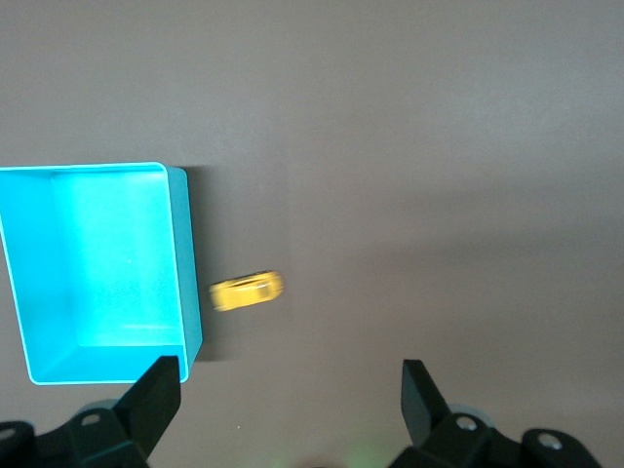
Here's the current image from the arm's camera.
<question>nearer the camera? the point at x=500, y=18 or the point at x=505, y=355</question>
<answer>the point at x=500, y=18</answer>
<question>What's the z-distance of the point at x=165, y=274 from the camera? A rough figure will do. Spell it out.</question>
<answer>sixty-three centimetres</answer>
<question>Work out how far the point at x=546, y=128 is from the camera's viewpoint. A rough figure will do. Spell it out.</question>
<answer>fifty-seven centimetres</answer>
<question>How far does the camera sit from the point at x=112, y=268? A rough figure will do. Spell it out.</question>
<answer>sixty-three centimetres</answer>
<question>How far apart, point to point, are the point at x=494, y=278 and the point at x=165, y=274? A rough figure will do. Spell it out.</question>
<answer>fifty-five centimetres</answer>
